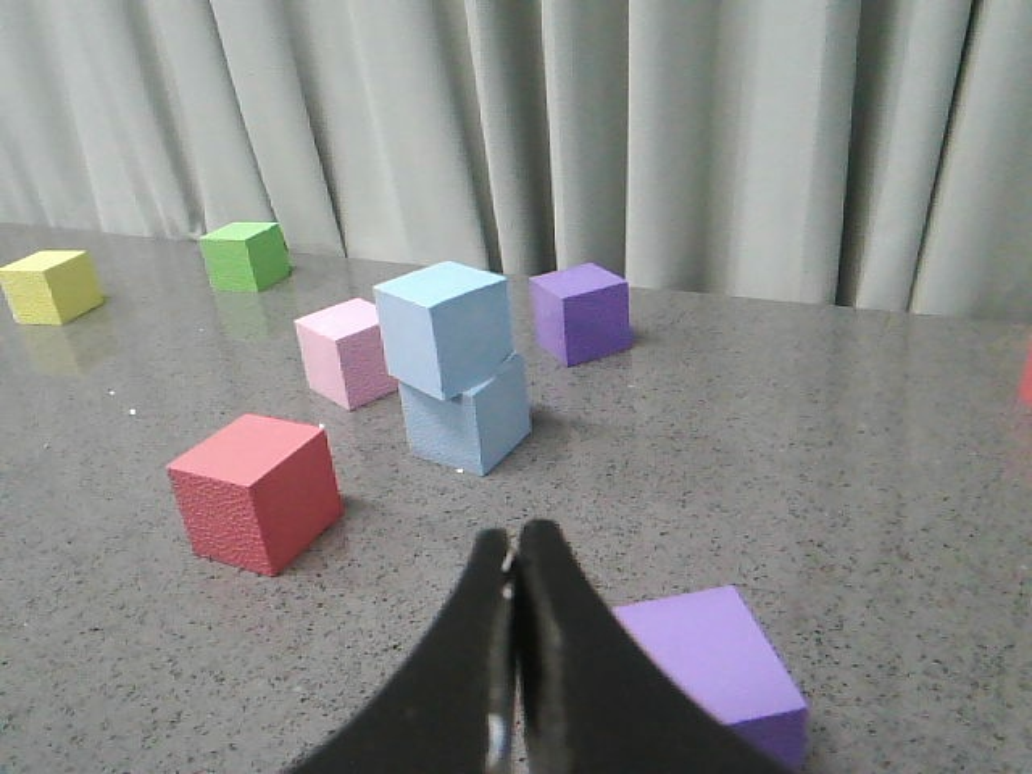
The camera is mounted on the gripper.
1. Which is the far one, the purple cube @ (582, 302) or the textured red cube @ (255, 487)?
the purple cube
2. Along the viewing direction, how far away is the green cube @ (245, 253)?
about 84.3cm
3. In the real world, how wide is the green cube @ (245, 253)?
about 8.5cm
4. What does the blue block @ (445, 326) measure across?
about 8.0cm
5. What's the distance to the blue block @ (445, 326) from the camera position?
about 45.9cm
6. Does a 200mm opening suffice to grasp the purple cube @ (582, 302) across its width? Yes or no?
yes
